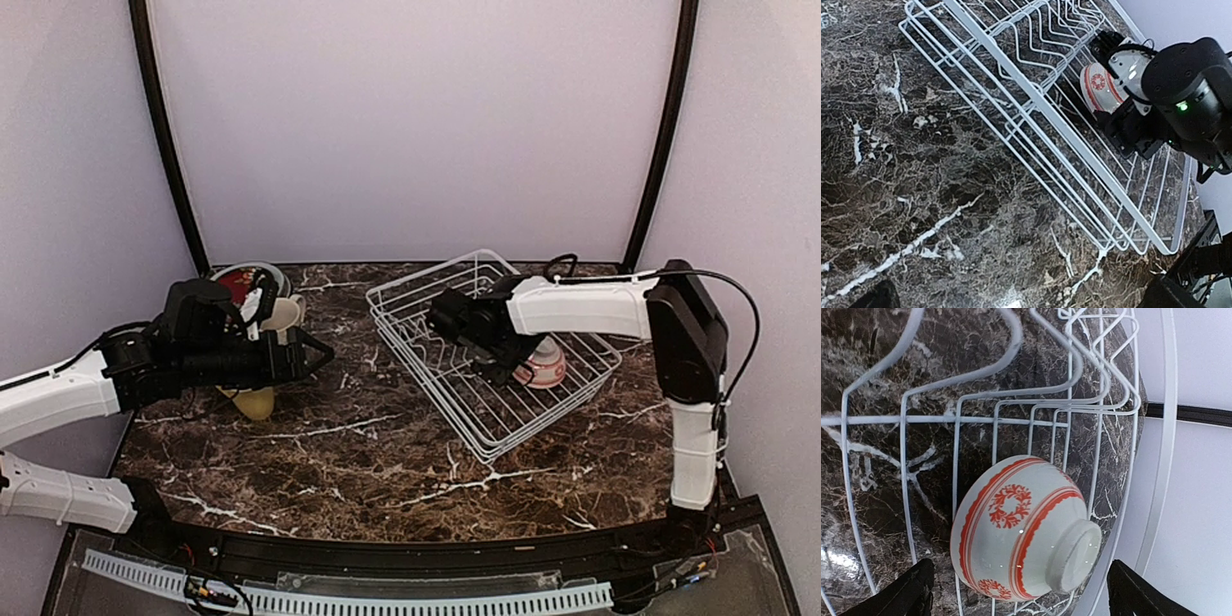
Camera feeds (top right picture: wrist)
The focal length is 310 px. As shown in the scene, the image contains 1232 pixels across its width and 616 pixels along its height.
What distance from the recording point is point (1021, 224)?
0.342 metres

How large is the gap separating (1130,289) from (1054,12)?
1.581 ft

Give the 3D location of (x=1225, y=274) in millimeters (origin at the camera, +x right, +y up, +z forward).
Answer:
(380, -237, 487)

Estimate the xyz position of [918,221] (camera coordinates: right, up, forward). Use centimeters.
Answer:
(-9.8, -6.3, 27.1)

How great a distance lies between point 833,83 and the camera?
0.253 metres

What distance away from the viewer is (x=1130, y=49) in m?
0.291

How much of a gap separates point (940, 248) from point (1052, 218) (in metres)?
0.147

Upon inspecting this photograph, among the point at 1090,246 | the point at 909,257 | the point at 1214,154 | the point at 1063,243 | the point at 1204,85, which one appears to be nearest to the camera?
the point at 1204,85

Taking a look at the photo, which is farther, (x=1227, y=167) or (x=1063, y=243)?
(x=1063, y=243)

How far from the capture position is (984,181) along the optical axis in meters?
0.329

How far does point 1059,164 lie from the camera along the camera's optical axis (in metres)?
0.408

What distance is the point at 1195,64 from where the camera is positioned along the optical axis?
0.644 ft

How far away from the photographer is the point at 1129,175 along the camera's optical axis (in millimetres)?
503

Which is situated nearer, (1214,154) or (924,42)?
(1214,154)

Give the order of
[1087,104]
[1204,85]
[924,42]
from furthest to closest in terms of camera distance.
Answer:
1. [1087,104]
2. [924,42]
3. [1204,85]

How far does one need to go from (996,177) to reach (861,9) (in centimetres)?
24.6

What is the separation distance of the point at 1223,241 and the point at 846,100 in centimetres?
64.6

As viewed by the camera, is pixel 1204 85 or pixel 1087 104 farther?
pixel 1087 104

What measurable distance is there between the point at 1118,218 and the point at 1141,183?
10.3 centimetres

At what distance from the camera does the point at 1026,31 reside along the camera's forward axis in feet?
1.494

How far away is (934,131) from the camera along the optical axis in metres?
0.310

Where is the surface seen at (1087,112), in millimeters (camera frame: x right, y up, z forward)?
(97, 65, 482)

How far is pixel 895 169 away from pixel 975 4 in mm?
267
